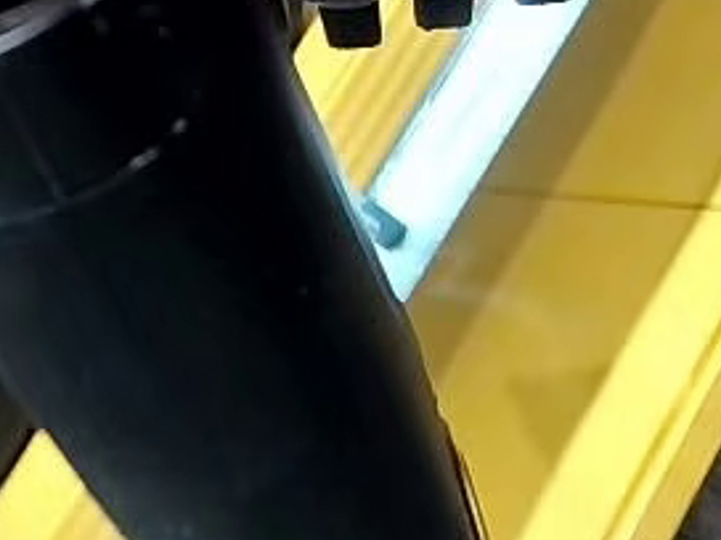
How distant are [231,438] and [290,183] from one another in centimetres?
2.3

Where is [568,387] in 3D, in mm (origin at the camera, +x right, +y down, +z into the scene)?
(167, 94, 651)

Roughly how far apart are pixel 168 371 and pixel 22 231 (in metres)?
0.016

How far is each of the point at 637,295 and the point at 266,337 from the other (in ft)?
2.066

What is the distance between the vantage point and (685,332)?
592mm

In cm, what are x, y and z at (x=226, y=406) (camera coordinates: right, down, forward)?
(-1.1, 1.1, 6.8)

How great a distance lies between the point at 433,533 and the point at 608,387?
1.866 ft

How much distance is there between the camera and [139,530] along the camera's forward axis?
0.077 m

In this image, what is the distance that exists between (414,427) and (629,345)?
0.586 m

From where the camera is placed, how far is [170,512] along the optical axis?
0.074 meters

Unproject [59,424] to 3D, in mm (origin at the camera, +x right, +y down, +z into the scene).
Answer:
(-26, 13, 70)

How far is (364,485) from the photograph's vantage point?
0.076 m

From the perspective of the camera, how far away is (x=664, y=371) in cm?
58.6

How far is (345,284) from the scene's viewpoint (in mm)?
70

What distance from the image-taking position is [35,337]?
0.065 metres

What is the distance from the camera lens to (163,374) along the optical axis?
0.217 feet

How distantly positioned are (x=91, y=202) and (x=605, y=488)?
565 millimetres

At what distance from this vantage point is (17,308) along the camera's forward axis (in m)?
0.063
